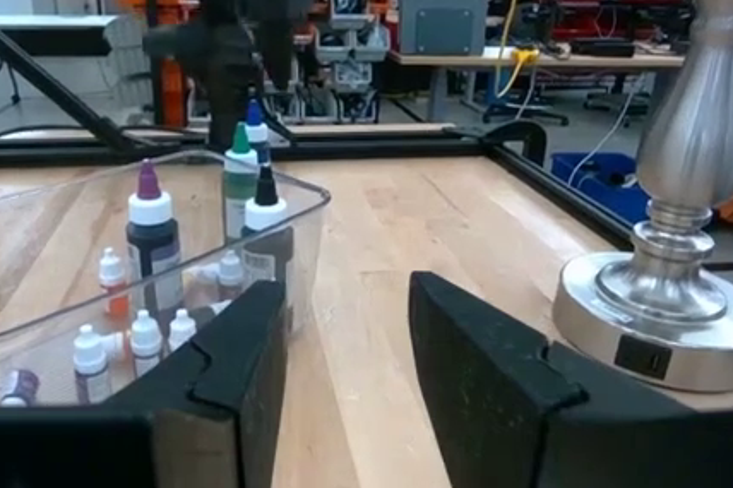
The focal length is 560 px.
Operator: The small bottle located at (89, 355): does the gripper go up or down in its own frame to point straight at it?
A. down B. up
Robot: A.
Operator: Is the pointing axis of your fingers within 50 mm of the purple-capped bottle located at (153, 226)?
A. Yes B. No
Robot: B.
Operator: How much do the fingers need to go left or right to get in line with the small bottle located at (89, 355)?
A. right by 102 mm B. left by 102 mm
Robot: B.
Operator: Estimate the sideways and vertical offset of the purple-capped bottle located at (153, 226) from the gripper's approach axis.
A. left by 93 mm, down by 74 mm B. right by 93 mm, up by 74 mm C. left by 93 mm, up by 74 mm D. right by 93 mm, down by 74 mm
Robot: A.
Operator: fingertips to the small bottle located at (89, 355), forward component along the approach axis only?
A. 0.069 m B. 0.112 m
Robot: B.
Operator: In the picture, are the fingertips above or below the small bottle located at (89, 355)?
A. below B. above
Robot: B.
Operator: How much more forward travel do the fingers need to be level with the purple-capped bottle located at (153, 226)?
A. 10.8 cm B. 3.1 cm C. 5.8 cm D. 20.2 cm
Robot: D.
